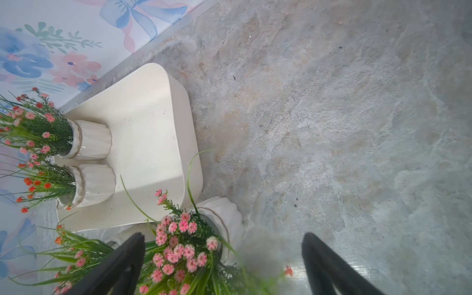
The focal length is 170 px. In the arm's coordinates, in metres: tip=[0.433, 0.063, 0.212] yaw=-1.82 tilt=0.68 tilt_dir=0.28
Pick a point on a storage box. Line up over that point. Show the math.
Storage box: at (143, 122)
Spot straight below the gripper: (272, 192)
Error right in the picture ~ -0.295 m
Error up in the picture ~ 0.138 m
Picture right, in the arm's axes = (cos(yaw), sin(yaw)) = (cos(-1.82), sin(-1.82)) = (-0.247, -0.969)
Picture up, in the arm's axes = (-sin(yaw), cos(yaw)) = (0.969, -0.247)
Move = error right * picture right + error up * picture up = -0.295 * (-0.247, -0.969) + 0.138 * (0.969, -0.247) = (0.207, 0.252) m
Goal = tip + move = (0.433, 0.063) + (0.207, 0.252) = (0.640, 0.315) m
Distance to move = sqrt(0.207**2 + 0.252**2) = 0.326 m
Lined up to begin with (within 0.02 m)? 0.326 >= 0.02, so no
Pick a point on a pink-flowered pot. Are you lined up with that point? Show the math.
Pink-flowered pot: at (89, 139)
Spot straight below the gripper: (272, 192)
Error right in the picture ~ -0.399 m
Error up in the picture ~ 0.098 m
Picture right, in the arm's axes = (cos(yaw), sin(yaw)) = (cos(-1.82), sin(-1.82)) = (-0.247, -0.969)
Picture up, in the arm's axes = (-sin(yaw), cos(yaw)) = (0.969, -0.247)
Move = error right * picture right + error up * picture up = -0.399 * (-0.247, -0.969) + 0.098 * (0.969, -0.247) = (0.194, 0.362) m
Goal = tip + move = (0.433, 0.063) + (0.194, 0.362) = (0.627, 0.425) m
Distance to move = sqrt(0.194**2 + 0.362**2) = 0.411 m
Lined up (within 0.02 m)? 0.411 >= 0.02, so no
